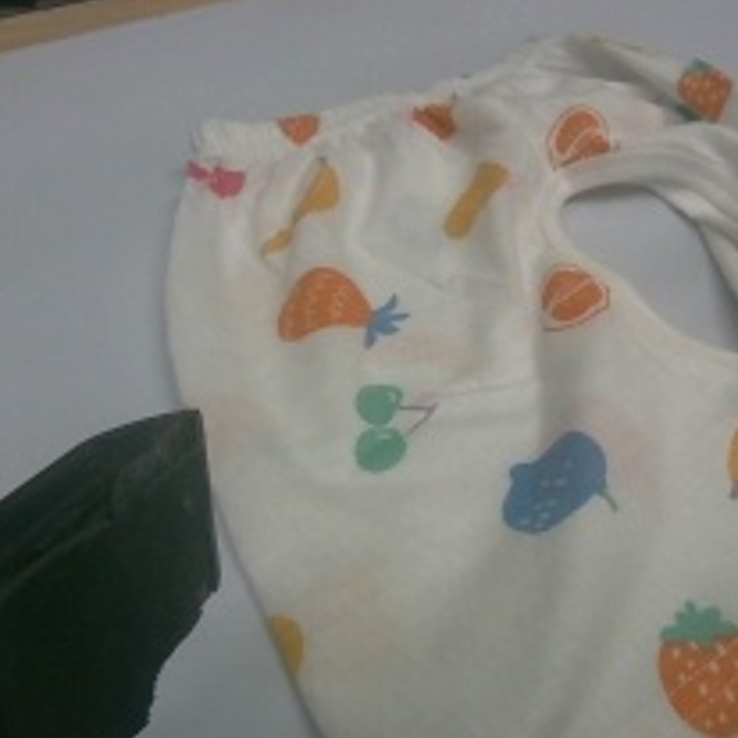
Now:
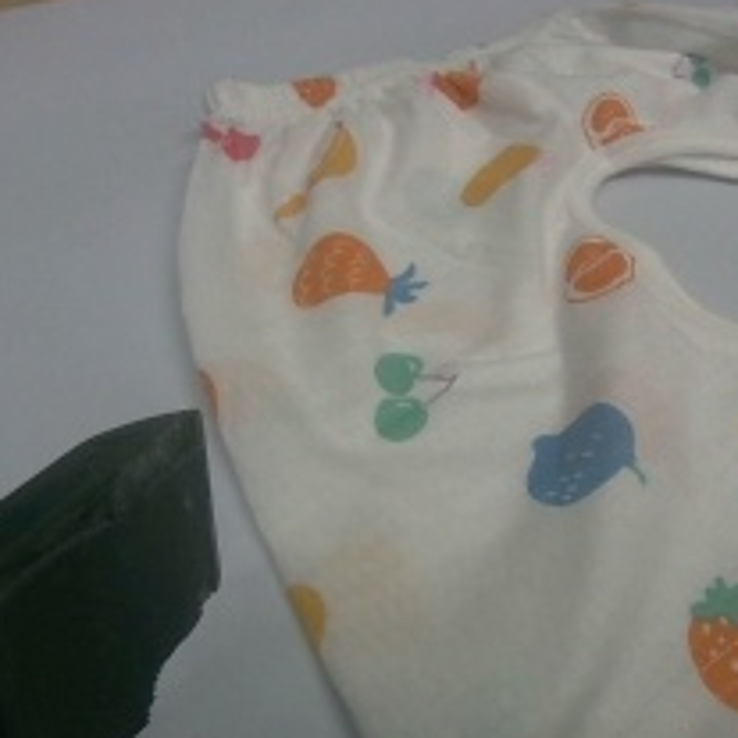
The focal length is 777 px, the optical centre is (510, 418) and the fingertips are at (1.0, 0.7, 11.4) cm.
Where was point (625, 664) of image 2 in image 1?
[595, 690]
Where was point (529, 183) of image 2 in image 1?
[501, 207]
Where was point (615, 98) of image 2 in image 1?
[584, 121]
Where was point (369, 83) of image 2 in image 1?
[350, 120]
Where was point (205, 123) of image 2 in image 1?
[191, 162]
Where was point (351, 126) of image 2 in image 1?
[333, 161]
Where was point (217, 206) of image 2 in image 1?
[204, 243]
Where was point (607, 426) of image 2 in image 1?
[580, 453]
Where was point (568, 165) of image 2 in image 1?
[536, 187]
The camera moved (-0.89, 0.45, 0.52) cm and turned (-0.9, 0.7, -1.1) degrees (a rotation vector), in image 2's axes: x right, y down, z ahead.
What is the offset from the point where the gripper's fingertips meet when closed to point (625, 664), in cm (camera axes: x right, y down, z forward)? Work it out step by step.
Same point in image 1: (595, 690)
Lens distortion: small
With the camera's turn undone = (595, 690) rotated by (0.9, -0.7, 1.1) degrees = (580, 678)
Parallax in x = 580 - 625 = -45 px
Pixels from centre = 580 - 510 = 70 px
Depth = (focal length × move right - pixels from centre × move ahead) / parallax = (777 × (-0.89) - 70 × 0.52) / (-45) = (-691.53 - 36.4) / (-45) = -727.93 / (-45) = 16.2 cm
Right of the camera = (x - centre x) × depth / focal length = (625 - 510) × 16.2 / 777 = 2.4 cm
Down from the camera = (y - centre y) × depth / focal length = (664 - 418) × 16.2 / 777 = 5.1 cm
Offset = (right, down, depth) - fingertips = (2.4, 5.1, 16.2) - (1.0, 0.7, 11.4) = (1.4, 4.4, 4.8) cm
Is that point where the fingertips would close? no
